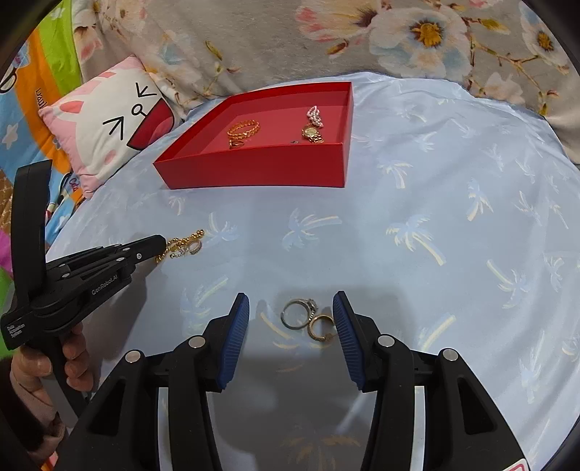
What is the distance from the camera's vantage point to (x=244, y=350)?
0.132m

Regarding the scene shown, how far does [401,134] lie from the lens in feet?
0.828

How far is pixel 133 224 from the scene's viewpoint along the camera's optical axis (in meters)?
0.252

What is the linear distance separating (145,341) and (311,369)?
5.30 inches

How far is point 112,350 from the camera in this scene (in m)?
0.140

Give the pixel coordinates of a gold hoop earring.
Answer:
[320,328]

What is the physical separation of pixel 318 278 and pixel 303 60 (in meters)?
0.487

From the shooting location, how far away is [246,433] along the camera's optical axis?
0.096 metres

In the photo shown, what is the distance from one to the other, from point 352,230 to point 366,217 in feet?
0.064

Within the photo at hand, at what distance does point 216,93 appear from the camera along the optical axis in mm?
495

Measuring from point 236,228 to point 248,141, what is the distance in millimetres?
182

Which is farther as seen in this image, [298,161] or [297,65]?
[297,65]

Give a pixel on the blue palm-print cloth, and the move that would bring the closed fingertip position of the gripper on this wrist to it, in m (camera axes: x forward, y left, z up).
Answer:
(435, 180), offset (0.062, -0.147, 0.101)

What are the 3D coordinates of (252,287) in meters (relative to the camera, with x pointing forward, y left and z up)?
(0.161, 0.029, -0.032)

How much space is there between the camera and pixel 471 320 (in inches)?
4.26

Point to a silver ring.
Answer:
(295, 313)

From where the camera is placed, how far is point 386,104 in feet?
0.991

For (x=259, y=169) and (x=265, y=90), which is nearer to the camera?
(x=259, y=169)

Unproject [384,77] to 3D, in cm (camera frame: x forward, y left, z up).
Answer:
(35.2, -20.0, 35.6)

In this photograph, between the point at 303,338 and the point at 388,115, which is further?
the point at 388,115
